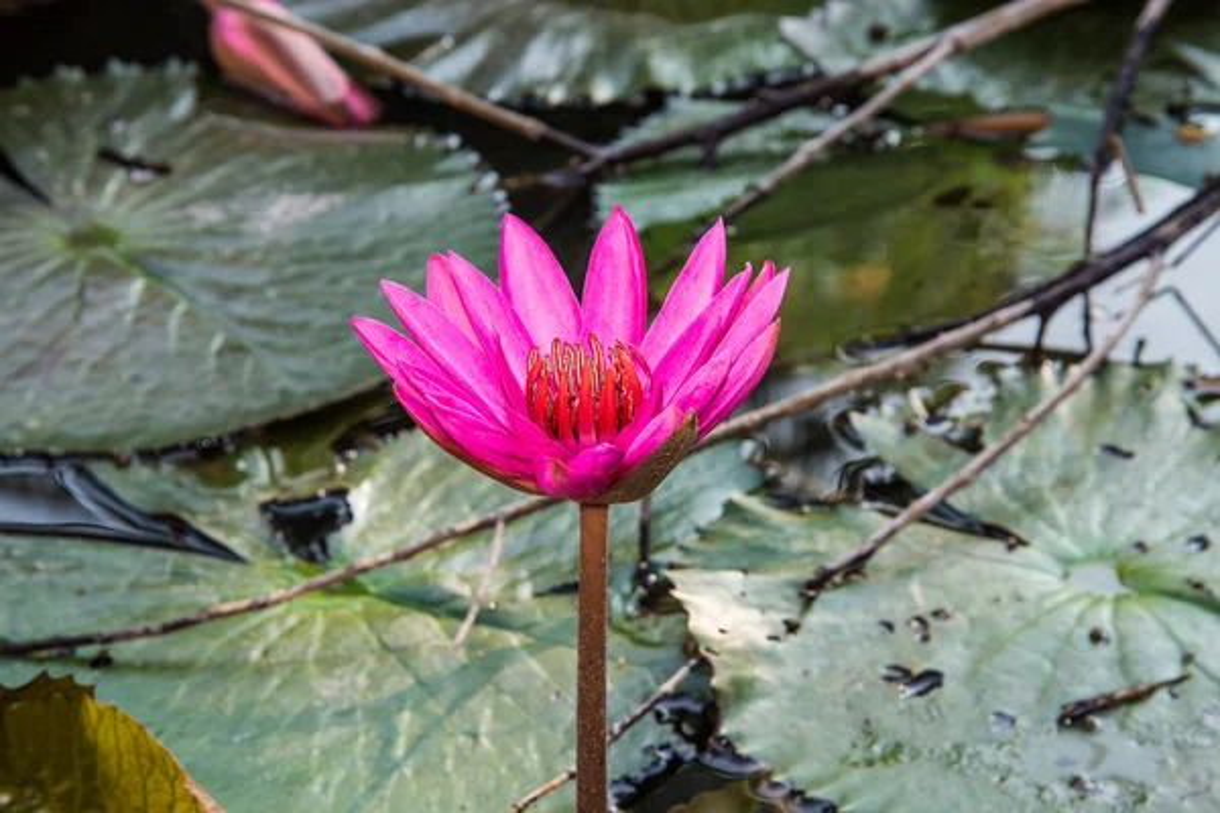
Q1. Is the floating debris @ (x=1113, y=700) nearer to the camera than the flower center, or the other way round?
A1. flower center

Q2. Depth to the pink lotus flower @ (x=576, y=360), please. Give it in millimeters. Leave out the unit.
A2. 533

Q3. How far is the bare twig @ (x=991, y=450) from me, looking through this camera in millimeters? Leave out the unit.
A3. 746

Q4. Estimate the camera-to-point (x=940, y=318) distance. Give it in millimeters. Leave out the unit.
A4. 927

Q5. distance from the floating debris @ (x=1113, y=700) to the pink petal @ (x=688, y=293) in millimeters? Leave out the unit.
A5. 216

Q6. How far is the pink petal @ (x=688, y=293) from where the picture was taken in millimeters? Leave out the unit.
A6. 565

